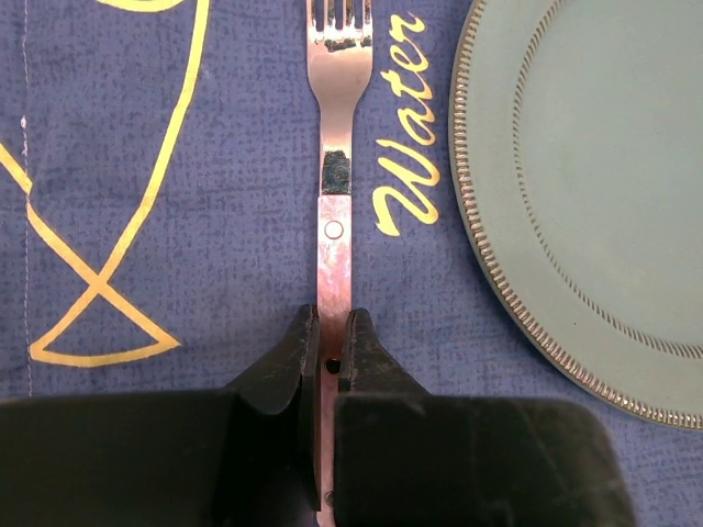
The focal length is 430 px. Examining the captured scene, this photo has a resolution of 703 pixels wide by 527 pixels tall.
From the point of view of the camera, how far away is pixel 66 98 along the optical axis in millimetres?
141

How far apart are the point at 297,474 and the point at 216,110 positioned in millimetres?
125

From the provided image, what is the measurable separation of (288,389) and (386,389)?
18 millimetres

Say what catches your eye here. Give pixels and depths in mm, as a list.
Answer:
- fork [335, 165]: 148 mm
- plate [593, 165]: 168 mm

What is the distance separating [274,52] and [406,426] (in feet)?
0.51

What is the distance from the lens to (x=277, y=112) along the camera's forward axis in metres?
0.15

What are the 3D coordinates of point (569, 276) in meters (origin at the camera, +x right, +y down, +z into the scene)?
(0.081, 0.002, 0.162)

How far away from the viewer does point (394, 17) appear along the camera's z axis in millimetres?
162

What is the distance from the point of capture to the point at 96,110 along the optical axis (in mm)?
142

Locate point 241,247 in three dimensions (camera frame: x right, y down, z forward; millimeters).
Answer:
(-39, -8, 148)

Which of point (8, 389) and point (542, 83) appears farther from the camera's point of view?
point (542, 83)

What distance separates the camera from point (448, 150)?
0.16m

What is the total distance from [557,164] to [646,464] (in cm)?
12.0

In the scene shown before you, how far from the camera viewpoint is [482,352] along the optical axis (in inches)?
6.29

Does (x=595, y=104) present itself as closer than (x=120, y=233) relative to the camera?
No

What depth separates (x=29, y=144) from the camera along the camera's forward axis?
14.0 cm

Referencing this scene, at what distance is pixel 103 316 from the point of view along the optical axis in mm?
140
